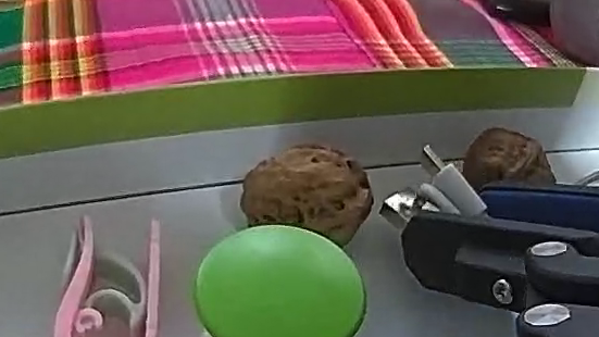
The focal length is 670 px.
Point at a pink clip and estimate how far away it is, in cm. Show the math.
Position in the image: (107, 320)
Edges: (56, 318), (157, 320)
Size in pixels = sqrt((157 - 56)^2 + (320 - 318)^2) = 101 px
Actual size: about 2.1 cm
Distance from the camera = focal length * actual size / size in pixels = 670 * 2.1 / 101 = 13.9 cm
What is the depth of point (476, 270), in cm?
12.9
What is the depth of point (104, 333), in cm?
13.5
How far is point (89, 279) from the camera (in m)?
0.14
